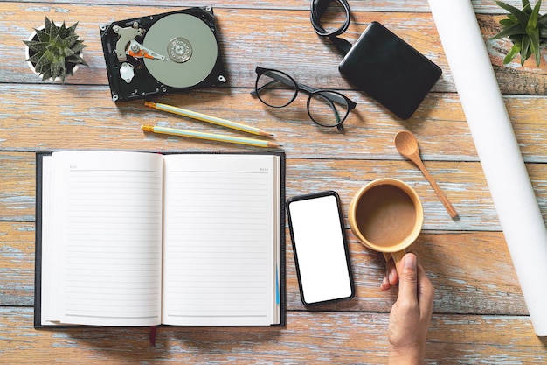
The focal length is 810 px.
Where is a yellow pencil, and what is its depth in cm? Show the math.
Position in the image: (209, 136)
Opposite edges: (141, 127), (279, 146)
Apparent size = √((279 - 141)² + (146 - 127)²) = 139 px
True size ≈ 18.9 cm
Depth = focal length · true size / apparent size = 810 · 18.9 / 139 = 110.1 cm
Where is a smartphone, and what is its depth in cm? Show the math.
Position in the image: (320, 248)
Opposite edges: (311, 193), (328, 301)
Apparent size = √((328 - 311)² + (301 - 193)²) = 109 px
True size ≈ 14.7 cm
Depth = focal length · true size / apparent size = 810 · 14.7 / 109 = 109.2 cm
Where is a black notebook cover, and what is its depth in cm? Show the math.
Position in the image: (39, 236)
Opposite edges: (36, 243), (284, 228)
Apparent size = √((284 - 36)² + (243 - 228)²) = 248 px
True size ≈ 33.2 cm
Depth = focal length · true size / apparent size = 810 · 33.2 / 248 = 108.4 cm
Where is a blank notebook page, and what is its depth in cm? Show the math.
Position in the image: (108, 236)
Opposite edges: (107, 152), (112, 324)
Apparent size = √((112 - 107)² + (324 - 152)²) = 172 px
True size ≈ 22.2 cm
Depth = focal length · true size / apparent size = 810 · 22.2 / 172 = 104.5 cm
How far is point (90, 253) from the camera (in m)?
1.047
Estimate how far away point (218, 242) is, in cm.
107.0
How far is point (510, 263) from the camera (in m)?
1.103
